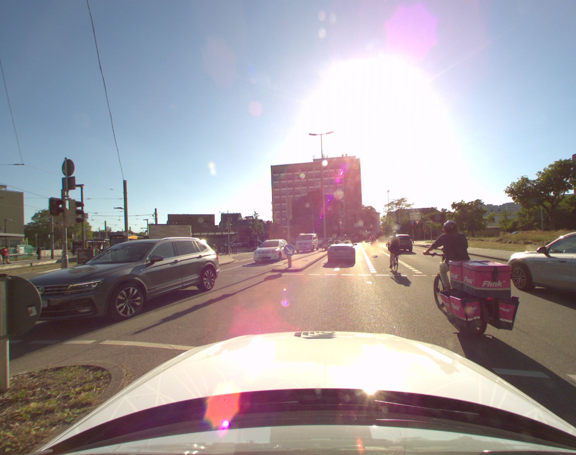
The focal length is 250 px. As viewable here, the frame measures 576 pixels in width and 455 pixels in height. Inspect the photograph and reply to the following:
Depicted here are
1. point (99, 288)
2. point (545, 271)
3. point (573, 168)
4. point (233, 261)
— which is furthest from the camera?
point (573, 168)

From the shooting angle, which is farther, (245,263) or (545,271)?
(245,263)

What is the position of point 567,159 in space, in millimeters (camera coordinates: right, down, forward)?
(38734, -9310, 31799)

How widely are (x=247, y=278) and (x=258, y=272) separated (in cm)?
184

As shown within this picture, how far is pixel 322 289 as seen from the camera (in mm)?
7365

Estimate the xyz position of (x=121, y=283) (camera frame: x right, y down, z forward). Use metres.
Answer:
(-3.29, 1.11, 5.33)

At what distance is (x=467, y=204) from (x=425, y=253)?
87.1m

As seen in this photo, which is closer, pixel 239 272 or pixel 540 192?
pixel 239 272

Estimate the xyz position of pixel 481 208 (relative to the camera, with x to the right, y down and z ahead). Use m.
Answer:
(57.53, -5.65, 70.07)

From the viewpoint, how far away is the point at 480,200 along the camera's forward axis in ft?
234

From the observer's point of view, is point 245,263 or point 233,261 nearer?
point 245,263

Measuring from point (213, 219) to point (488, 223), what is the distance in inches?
3063

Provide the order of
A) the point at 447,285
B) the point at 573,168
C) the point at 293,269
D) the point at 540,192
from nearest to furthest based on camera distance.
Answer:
the point at 447,285
the point at 293,269
the point at 573,168
the point at 540,192

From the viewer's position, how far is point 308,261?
14.8 metres

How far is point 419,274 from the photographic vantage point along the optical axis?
31.1 ft

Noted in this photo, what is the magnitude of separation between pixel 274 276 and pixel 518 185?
1800 inches

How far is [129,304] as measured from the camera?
211 inches

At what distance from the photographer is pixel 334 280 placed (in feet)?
28.8

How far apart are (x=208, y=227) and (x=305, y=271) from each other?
1557 inches

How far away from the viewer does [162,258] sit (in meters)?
6.31

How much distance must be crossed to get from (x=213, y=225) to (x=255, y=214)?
801 inches

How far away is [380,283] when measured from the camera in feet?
25.6

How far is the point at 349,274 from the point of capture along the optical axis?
393 inches
